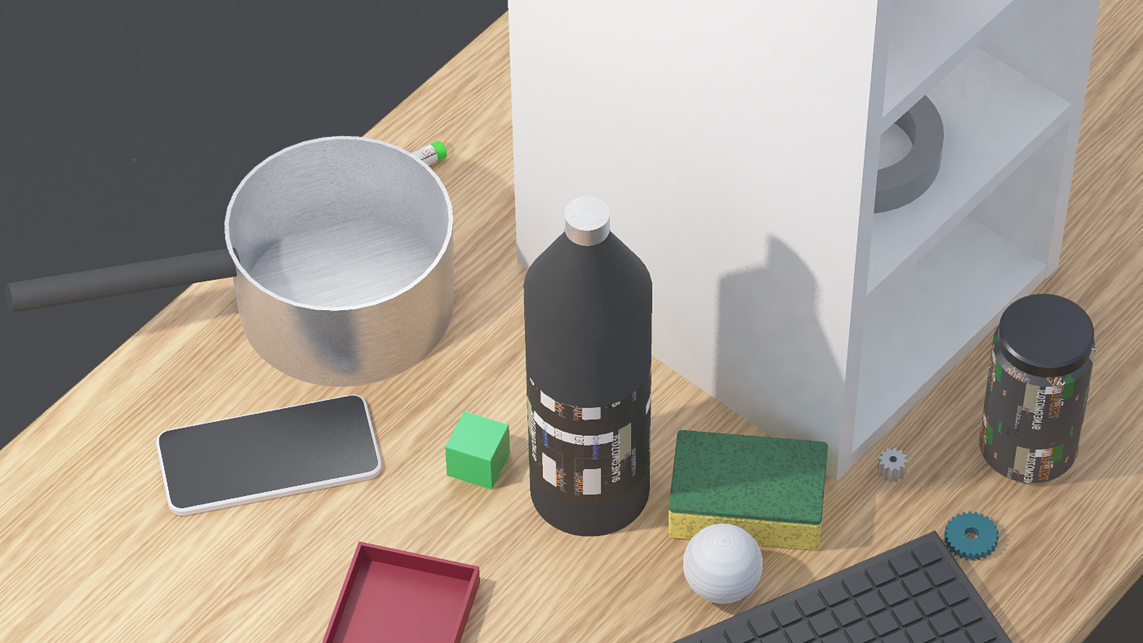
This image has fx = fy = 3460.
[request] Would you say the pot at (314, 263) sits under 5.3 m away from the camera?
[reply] yes
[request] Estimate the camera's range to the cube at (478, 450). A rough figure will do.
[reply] 2.5 m
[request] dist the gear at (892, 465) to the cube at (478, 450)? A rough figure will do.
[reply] 0.3 m
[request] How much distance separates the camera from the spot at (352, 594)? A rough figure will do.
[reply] 2.5 m
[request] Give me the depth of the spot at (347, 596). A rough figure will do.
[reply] 2.5 m
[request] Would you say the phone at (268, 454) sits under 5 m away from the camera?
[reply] yes
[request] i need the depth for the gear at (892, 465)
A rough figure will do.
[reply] 2.5 m
